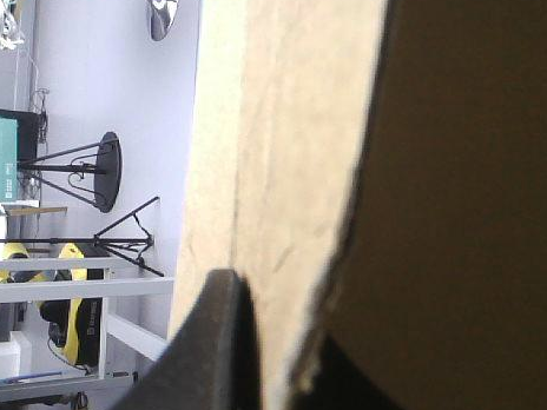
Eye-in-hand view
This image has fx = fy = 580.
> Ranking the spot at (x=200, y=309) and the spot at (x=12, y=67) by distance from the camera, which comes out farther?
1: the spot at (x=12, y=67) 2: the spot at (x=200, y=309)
1
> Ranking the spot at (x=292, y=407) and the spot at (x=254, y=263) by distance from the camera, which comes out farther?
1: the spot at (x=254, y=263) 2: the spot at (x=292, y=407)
1
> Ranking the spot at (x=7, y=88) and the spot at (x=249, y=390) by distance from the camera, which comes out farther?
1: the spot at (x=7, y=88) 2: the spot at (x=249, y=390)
1
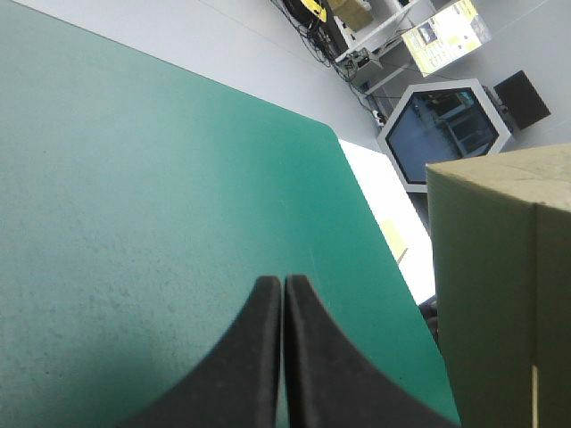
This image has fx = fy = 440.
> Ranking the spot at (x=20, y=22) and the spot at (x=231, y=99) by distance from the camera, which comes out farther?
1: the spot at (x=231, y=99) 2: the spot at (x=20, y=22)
1
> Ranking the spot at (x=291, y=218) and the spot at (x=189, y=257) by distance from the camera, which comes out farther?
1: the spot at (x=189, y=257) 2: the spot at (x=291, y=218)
2
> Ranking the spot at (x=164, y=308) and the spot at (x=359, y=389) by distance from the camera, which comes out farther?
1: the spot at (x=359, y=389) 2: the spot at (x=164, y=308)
2
